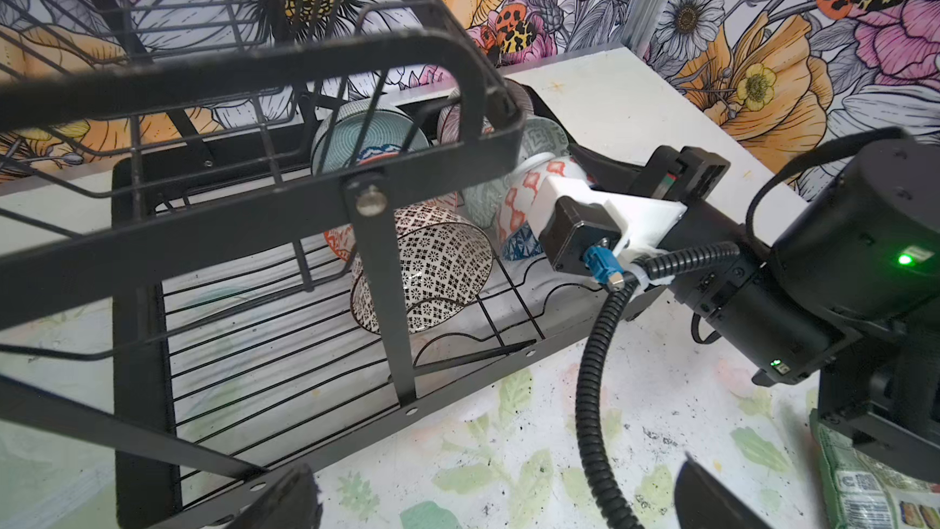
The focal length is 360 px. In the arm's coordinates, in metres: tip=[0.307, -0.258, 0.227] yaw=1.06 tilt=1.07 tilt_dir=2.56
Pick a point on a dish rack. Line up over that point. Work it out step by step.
Dish rack: at (256, 386)
Going straight down, the gripper lands at: (457, 525)
Error right in the image: about -0.167 m
Error up in the image: about 0.089 m
Image right, in the arm's axes = (cos(yaw), sin(yaw)) = (cos(1.06), sin(1.06)) = (0.489, 0.872)
Image up, in the arm's axes = (-sin(yaw), cos(yaw)) = (-0.872, 0.489)
Move = error right * image right + error up * image up = -0.167 * (0.489, 0.872) + 0.089 * (-0.872, 0.489) = (-0.159, -0.102) m
Goal = tip + move = (0.307, -0.258) + (-0.159, -0.102) = (0.148, -0.360) m
Distance to move = sqrt((-0.159)^2 + (-0.102)^2) = 0.189 m
Lined up before the move (within 0.02 m)? 0.189 >= 0.02, so no
